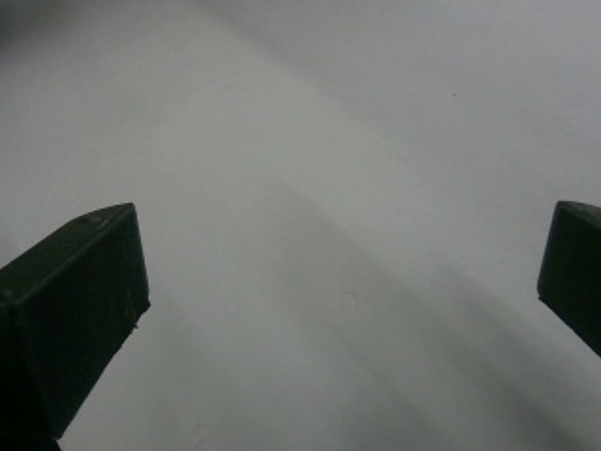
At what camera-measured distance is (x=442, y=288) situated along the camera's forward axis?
12.7 centimetres

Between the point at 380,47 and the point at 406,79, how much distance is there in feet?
0.07

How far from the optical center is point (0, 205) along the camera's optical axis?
191 mm

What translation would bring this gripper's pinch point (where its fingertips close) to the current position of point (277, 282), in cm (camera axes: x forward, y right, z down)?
(3.0, -2.0, 1.3)

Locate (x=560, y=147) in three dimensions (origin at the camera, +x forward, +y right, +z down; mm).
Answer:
(136, 89, -27)

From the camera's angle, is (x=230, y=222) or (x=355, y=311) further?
(x=230, y=222)

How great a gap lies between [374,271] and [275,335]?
0.128 feet

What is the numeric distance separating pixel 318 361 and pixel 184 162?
10.0 cm

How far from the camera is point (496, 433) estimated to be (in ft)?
0.35

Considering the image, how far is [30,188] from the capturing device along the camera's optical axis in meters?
0.19

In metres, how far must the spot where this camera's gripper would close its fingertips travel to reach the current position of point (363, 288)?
0.03

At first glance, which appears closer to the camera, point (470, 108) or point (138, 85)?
point (470, 108)

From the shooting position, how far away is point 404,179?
0.15 m

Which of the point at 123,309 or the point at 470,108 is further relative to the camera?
the point at 470,108

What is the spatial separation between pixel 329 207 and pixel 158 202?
72 mm

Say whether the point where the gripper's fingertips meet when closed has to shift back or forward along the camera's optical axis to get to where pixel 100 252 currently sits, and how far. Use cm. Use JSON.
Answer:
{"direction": "back", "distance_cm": 4.1}

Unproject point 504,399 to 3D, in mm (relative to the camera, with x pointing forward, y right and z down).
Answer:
(110, 56, 48)

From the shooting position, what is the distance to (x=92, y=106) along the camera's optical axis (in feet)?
0.67

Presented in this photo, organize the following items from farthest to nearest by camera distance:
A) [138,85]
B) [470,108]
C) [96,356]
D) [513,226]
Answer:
1. [138,85]
2. [470,108]
3. [513,226]
4. [96,356]

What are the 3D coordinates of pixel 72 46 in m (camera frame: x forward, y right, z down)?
(0.231, -0.128, -0.101)

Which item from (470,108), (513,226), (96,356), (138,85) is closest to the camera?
(96,356)

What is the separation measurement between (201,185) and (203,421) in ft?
0.29

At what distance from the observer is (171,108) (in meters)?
0.19

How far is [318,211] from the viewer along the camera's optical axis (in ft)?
0.49

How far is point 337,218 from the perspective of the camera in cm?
14.7

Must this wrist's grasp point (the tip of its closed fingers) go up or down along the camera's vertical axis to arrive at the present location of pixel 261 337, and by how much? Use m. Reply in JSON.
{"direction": "down", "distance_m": 0.031}

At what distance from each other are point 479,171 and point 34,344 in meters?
0.13
